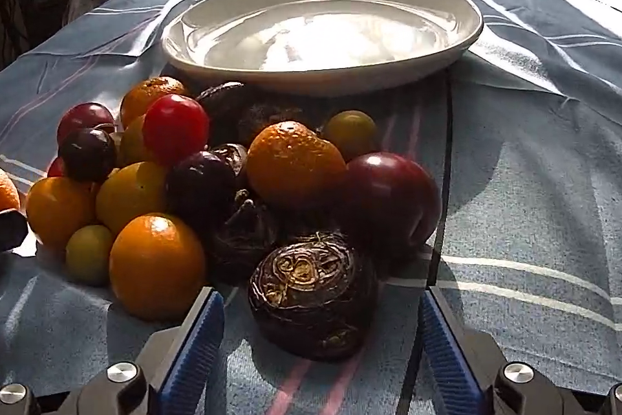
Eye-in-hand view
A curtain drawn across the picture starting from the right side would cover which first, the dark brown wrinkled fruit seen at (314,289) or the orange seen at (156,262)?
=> the dark brown wrinkled fruit
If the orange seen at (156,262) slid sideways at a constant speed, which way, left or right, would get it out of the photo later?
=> right
